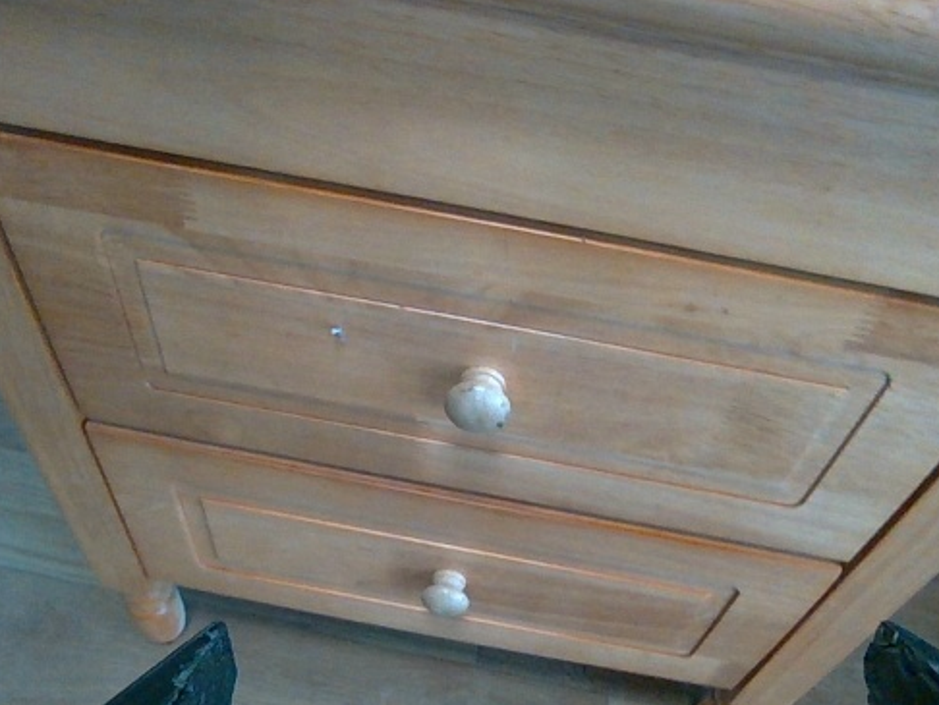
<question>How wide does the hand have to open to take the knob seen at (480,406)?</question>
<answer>I'd say 2.3 cm.</answer>
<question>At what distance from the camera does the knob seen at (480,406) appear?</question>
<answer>Estimated at 28.9 cm.</answer>
